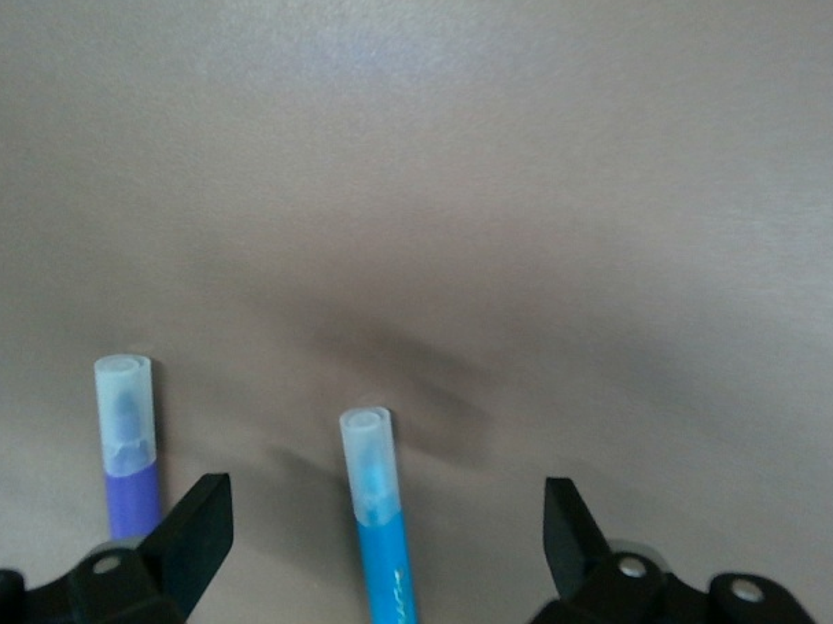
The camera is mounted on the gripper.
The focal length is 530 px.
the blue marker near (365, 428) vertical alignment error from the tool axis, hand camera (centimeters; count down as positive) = -1.9
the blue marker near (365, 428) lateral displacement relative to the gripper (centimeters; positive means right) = -0.9
